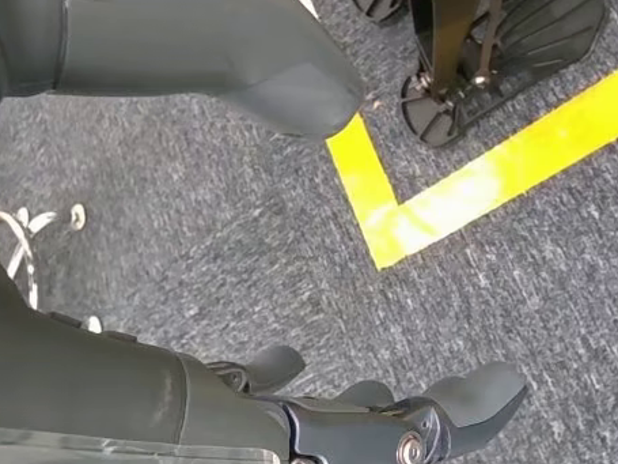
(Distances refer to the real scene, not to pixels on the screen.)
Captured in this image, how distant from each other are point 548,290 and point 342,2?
585 millimetres

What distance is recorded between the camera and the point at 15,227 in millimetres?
1589

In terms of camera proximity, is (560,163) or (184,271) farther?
(184,271)

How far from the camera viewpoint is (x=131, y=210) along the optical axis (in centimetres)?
133.5

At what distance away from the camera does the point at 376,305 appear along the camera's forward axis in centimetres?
90.6

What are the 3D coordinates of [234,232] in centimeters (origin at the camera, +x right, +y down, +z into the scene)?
(-13.7, 0.0, 111.9)

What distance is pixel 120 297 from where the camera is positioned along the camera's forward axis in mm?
1356

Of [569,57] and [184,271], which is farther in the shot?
[184,271]

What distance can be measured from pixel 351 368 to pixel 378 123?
39.2cm

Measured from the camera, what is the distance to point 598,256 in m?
0.69

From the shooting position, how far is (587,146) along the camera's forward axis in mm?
707

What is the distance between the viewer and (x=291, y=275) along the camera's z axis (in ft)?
3.36

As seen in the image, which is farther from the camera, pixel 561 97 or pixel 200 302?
pixel 200 302

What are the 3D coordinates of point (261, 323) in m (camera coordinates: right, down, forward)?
(-0.083, 0.164, 1.064)

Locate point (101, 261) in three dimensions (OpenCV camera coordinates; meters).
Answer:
(-0.480, 0.070, 1.409)

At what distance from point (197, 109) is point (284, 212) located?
32.2cm

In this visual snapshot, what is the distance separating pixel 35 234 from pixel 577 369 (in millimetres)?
1409

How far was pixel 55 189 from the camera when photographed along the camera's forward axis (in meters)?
1.55

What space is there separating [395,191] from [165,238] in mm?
569

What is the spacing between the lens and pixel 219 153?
3.795 ft

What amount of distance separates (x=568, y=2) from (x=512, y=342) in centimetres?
44.7
